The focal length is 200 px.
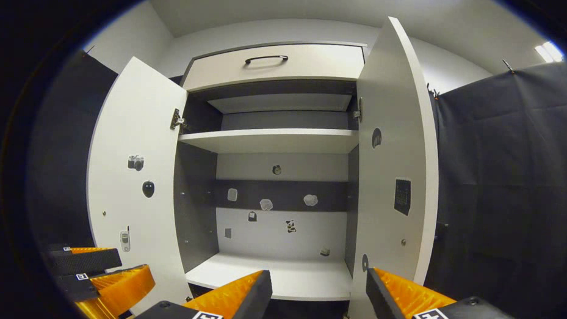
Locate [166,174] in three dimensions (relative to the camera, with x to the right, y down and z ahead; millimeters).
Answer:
(-141, 15, 205)

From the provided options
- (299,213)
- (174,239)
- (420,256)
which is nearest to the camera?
(420,256)

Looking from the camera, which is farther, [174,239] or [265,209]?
[265,209]

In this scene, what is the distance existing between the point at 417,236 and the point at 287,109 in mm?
315

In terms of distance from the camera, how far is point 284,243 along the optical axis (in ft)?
1.011

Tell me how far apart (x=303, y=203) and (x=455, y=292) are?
459 millimetres

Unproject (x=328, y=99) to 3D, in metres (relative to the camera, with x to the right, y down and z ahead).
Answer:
(0.065, -0.106, 0.286)

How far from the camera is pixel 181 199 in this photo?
0.787 feet

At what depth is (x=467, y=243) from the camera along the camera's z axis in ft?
0.830

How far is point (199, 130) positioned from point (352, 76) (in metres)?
0.233

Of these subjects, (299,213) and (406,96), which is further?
(299,213)

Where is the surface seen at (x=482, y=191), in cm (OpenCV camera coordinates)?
(43.0, 6.1, 25.6)

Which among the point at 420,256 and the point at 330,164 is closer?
the point at 420,256

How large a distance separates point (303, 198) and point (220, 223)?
164 millimetres

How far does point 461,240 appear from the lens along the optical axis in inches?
10.81

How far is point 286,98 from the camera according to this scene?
291mm

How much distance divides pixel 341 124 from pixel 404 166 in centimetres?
26.3

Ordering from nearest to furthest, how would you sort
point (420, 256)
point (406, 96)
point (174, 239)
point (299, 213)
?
point (420, 256) < point (406, 96) < point (174, 239) < point (299, 213)

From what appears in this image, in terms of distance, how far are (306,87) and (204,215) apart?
0.269 m

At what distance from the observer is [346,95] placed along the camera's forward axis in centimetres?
26.2

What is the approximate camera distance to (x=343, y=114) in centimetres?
33.4

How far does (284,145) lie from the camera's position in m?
0.272

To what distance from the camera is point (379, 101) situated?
12.5 centimetres
